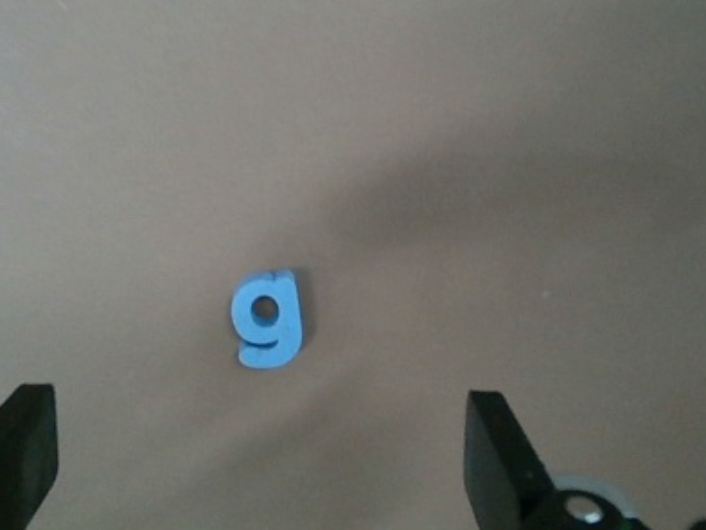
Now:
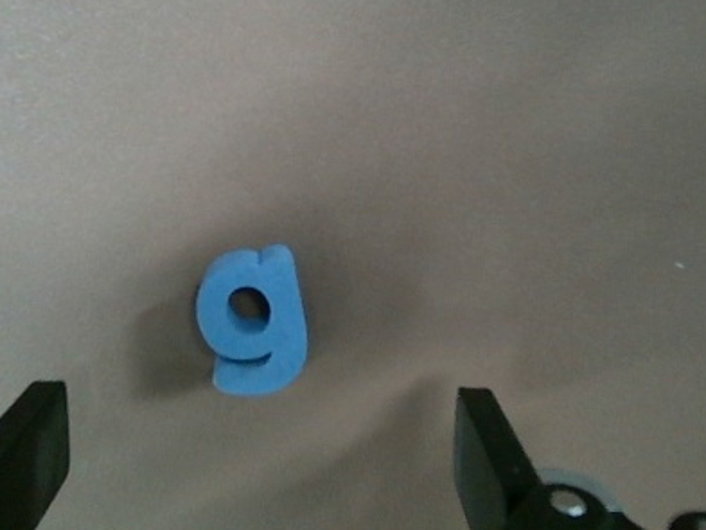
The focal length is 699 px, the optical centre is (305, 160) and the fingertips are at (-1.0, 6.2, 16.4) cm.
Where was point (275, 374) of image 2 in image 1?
[280, 355]
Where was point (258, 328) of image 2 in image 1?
[270, 323]
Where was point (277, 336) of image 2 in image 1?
[282, 330]
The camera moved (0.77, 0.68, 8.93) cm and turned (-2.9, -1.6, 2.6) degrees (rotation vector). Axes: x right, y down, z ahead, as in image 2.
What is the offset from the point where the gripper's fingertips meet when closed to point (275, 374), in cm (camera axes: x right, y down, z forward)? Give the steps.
Same point in image 1: (280, 355)
Lens distortion: small
Corrected for the turn = (280, 355) rotated by (2.9, 1.6, -2.6) degrees = (308, 318)
Parallax in y = 318 − 374 = -56 px
Pixels from centre = 318 − 160 = 158 px
Depth = (focal length × move down − pixels from centre × move ahead) / parallax = (699 × 0.68 − 158 × 8.93) / (-56) = (475.32 − 1410.94) / (-56) = -935.62 / (-56) = 16.7 cm
Right of the camera = (x − centre x) × depth / focal length = (275 − 305) × 16.7 / 699 = -0.7 cm
Down from the camera = (y − centre y) × depth / focal length = (374 − 160) × 16.7 / 699 = 5.1 cm
From the fingertips = (right, down, depth) − fingertips = (-0.7, 5.1, 16.7) − (-1.0, 6.2, 16.4) = (0.3, -1.1, 0.3) cm
Between the fingers? maybe
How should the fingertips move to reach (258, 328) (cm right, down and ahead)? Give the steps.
Same point in image 1: (270, 323)
Lens distortion: small
Corrected for the turn = (270, 323) rotated by (2.9, 1.6, -2.6) degrees = (296, 287)
Parallax in y = 287 − 328 = -41 px
Pixels from centre = 287 − 160 = 127 px
Depth = (focal length × move down − pixels from centre × move ahead) / parallax = (699 × 0.68 − 127 × 8.93) / (-41) = (475.32 − 1134.11) / (-41) = -658.79 / (-41) = 16.1 cm
Right of the camera = (x − centre x) × depth / focal length = (258 − 305) × 16.1 / 699 = -1.1 cm
Down from the camera = (y − centre y) × depth / focal length = (328 − 160) × 16.1 / 699 = 3.9 cm
From the fingertips = (right, down, depth) − fingertips = (-1.1, 3.9, 16.1) − (-1.0, 6.2, 16.4) = (-0.1, -2.3, -0.3) cm
Between the fingers? no
